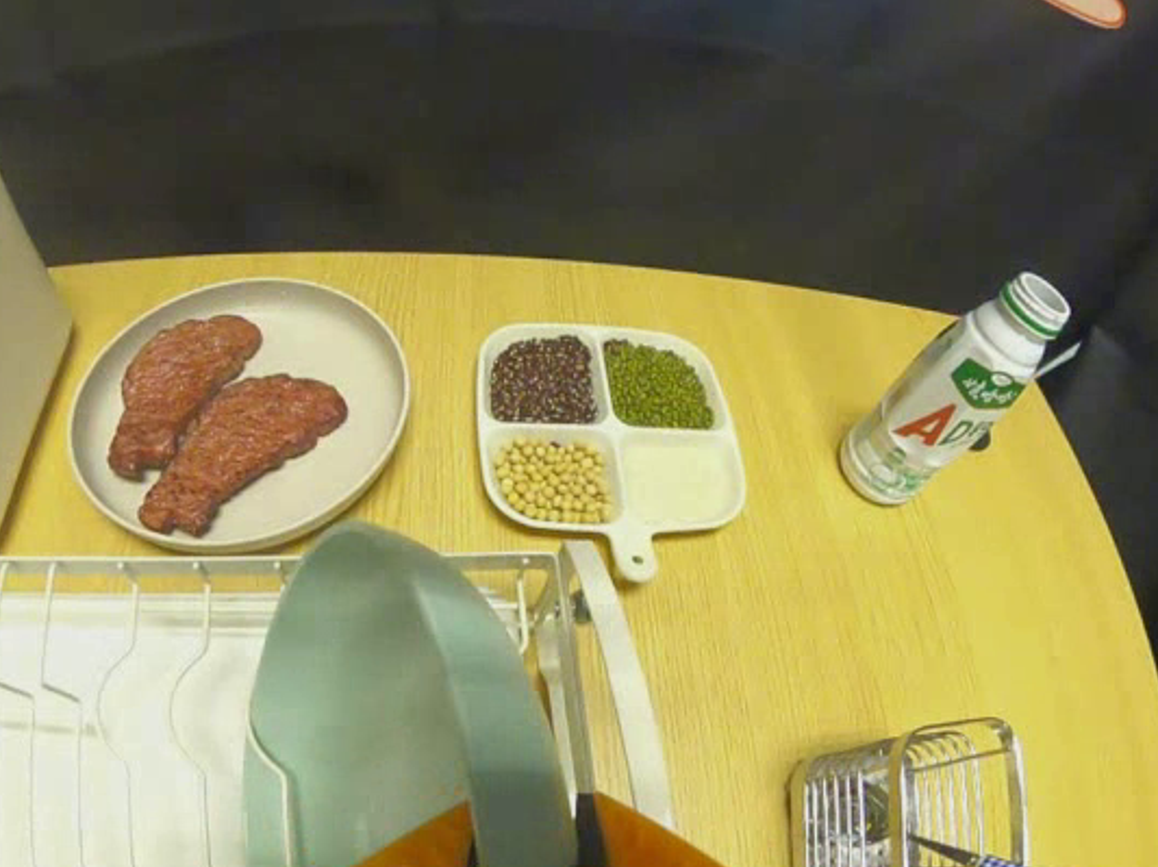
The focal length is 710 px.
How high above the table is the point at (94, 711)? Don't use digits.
Two centimetres.
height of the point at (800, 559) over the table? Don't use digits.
Zero centimetres.
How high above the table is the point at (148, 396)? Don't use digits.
Two centimetres.
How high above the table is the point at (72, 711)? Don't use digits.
Two centimetres.
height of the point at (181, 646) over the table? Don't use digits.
Two centimetres.
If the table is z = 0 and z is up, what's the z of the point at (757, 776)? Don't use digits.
Zero centimetres.
